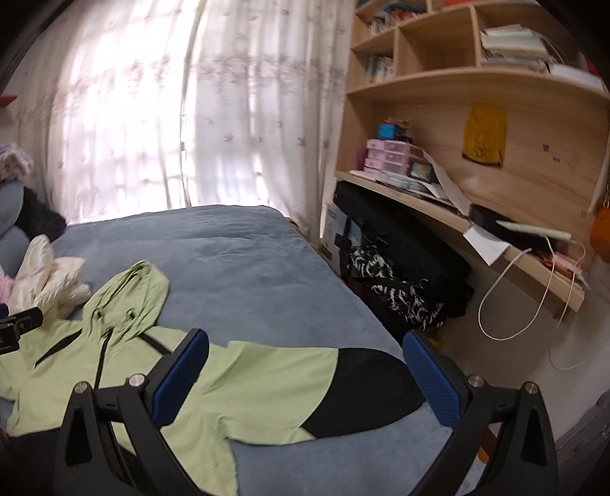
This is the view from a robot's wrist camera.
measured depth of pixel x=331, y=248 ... 46.3 inches
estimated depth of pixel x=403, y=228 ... 29.8 inches
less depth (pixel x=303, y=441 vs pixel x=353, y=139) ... pixel x=303, y=441
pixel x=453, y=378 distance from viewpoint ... 2.6 inches
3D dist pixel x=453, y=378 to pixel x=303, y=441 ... 12.2 inches
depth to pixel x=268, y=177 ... 48.6 inches
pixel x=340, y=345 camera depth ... 18.1 inches
